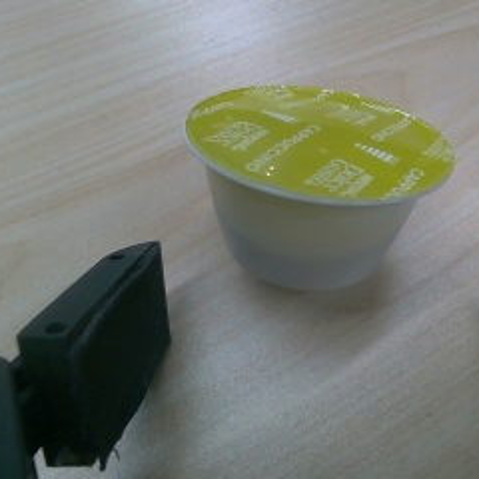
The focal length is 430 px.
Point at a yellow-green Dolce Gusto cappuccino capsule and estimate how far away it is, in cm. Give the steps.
Location: (322, 160)
Edge pixels: (212, 187), (434, 187)
Span in the image = 434 - 212 = 222 px
Physical span ≈ 4.2 cm
Depth = focal length * physical span / span in the image = 430 * 4.2 / 222 = 8.1 cm
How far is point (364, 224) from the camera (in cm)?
8.3
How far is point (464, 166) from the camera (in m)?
0.127
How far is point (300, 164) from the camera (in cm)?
7.9
